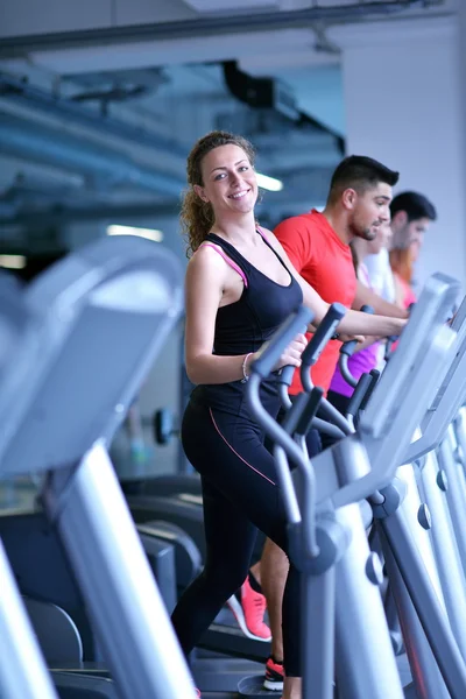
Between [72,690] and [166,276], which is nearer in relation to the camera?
[166,276]

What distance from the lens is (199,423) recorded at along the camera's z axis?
2.35m

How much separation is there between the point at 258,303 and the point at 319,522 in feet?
3.05

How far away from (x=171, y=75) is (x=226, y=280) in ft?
26.0

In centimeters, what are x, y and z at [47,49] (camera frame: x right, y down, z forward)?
(-111, -180, 617)

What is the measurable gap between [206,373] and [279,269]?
0.47 metres

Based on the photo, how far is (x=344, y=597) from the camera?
1.63 m

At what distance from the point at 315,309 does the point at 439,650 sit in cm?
102

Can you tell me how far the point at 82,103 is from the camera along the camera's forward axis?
905 cm

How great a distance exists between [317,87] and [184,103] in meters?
3.34

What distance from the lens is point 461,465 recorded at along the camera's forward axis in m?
2.71

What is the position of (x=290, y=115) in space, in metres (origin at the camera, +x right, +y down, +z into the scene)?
(0.44, -1.77, 7.79)

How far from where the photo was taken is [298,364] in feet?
5.92

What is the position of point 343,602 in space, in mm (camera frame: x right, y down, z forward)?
(175, 402, 1633)

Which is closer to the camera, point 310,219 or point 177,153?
point 310,219

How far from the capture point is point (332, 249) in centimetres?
311

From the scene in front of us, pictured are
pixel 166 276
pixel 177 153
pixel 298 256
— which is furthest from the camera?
pixel 177 153

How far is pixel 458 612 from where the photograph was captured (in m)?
2.25

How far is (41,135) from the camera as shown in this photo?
31.0 feet

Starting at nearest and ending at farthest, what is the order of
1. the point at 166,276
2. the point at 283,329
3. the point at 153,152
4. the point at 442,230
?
1. the point at 166,276
2. the point at 283,329
3. the point at 442,230
4. the point at 153,152

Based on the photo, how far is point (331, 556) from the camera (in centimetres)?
150

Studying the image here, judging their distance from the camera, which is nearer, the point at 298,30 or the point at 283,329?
the point at 283,329

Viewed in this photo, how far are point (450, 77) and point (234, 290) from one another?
3813mm
